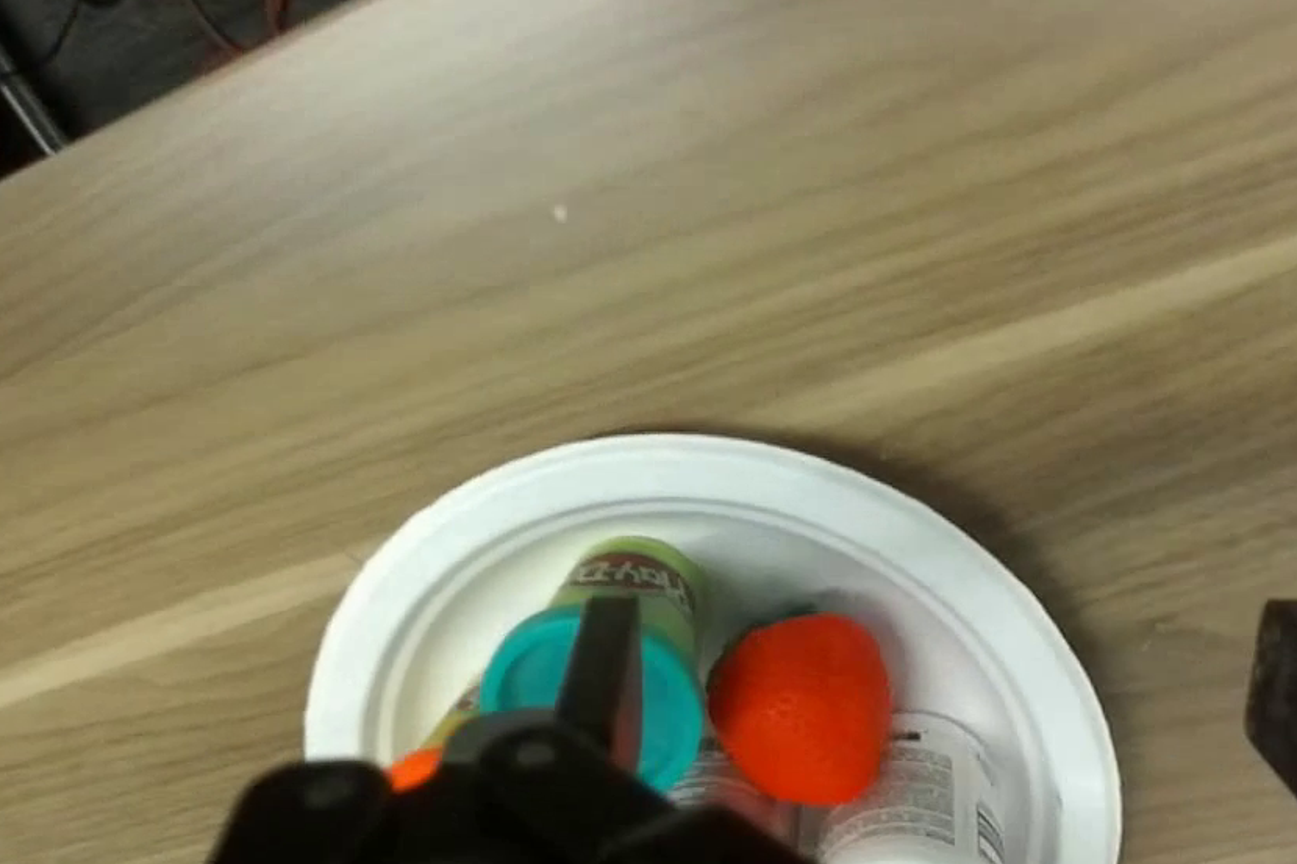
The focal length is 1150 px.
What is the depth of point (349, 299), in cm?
28.6
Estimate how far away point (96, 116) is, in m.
1.413
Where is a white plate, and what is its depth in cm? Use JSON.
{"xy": [796, 530], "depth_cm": 28.1}
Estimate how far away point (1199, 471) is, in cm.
27.2
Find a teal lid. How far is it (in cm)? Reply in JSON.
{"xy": [532, 658], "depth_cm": 24.8}
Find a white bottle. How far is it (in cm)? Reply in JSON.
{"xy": [907, 842], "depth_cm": 25.5}
